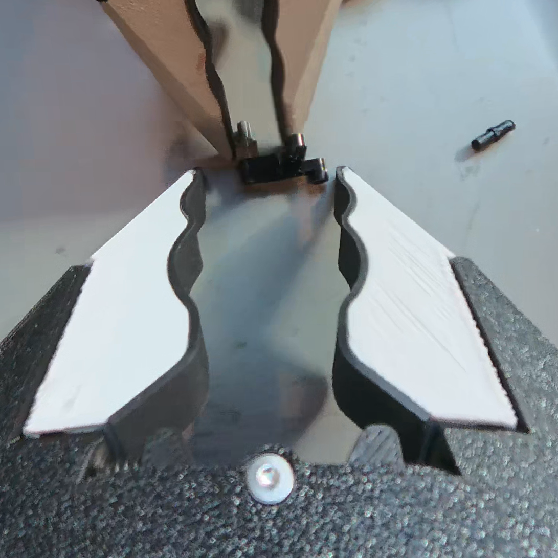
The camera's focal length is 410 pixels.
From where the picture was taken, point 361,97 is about 152 mm away.
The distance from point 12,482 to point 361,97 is 151 mm.
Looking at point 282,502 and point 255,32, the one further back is point 255,32.
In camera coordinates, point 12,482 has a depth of 59 mm.
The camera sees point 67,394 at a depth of 69 mm.
